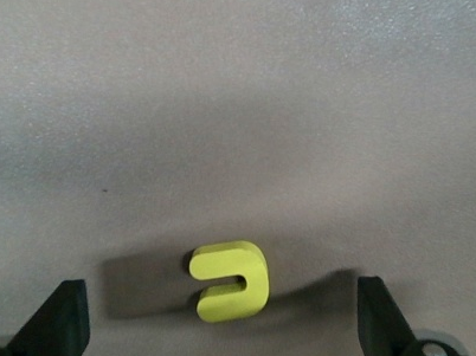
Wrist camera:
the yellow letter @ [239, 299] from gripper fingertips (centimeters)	2
